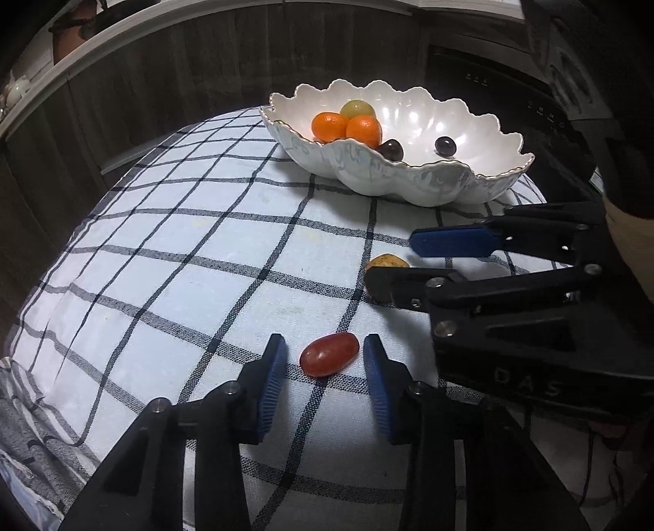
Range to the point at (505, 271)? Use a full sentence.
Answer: The depth of the point at (505, 271) is 15.6 centimeters.
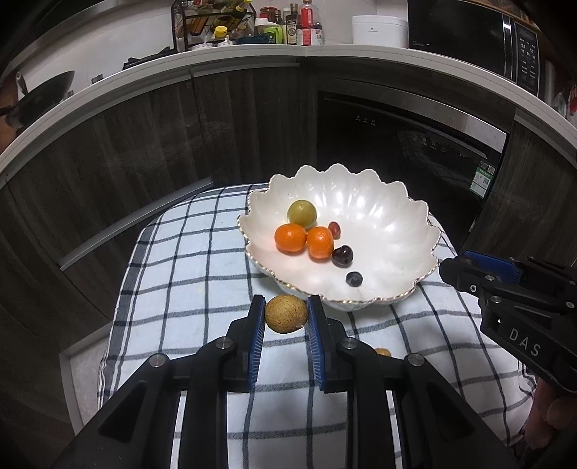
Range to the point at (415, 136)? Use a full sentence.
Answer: The depth of the point at (415, 136) is 44.6 centimeters.
